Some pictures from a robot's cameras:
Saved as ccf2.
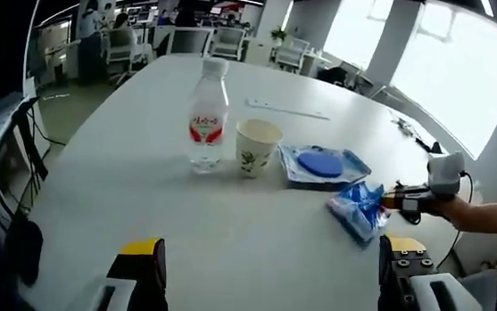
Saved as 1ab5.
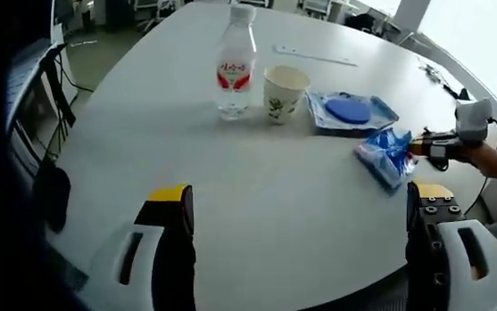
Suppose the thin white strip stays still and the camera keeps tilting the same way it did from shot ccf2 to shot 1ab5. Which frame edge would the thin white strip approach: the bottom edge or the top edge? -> the top edge
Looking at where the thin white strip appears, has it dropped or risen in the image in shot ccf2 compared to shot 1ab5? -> dropped
